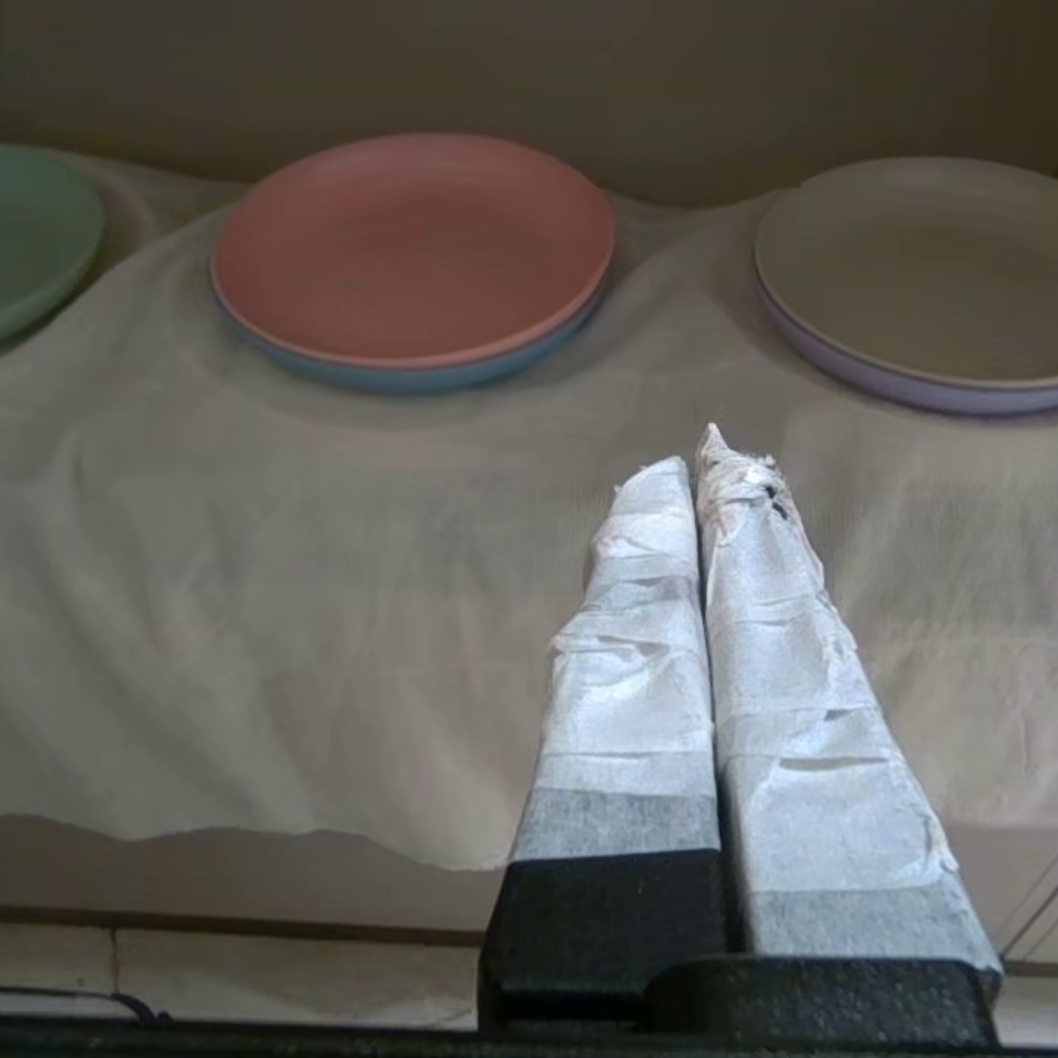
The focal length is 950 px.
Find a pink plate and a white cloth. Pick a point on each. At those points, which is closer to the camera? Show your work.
Pink plate: pixel (413, 252), depth ≈ 49.9 cm
White cloth: pixel (119, 585), depth ≈ 42.0 cm
Depths: 42.0 < 49.9
Closer: white cloth
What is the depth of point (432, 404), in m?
0.418
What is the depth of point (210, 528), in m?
0.411
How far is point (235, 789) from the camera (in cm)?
50.6
